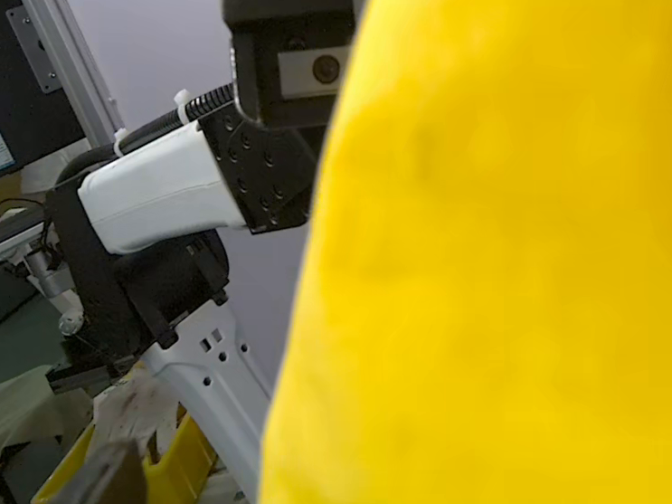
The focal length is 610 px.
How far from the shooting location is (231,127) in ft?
0.839

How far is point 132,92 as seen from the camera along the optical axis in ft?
2.398

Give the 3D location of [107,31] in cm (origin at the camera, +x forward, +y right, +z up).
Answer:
(70.5, -27.1, 24.8)

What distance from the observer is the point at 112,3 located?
689 millimetres

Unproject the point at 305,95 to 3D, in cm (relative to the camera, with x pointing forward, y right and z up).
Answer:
(12.8, -0.6, 3.2)

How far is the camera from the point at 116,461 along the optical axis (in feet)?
0.309

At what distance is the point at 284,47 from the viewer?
125mm

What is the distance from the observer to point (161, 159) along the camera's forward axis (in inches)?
12.74

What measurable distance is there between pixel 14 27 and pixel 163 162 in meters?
0.639

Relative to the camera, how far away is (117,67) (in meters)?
0.722

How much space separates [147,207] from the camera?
355 mm

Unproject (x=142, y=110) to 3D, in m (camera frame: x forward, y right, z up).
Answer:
(0.737, -0.234, 0.165)

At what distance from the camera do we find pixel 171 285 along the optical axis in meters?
0.427
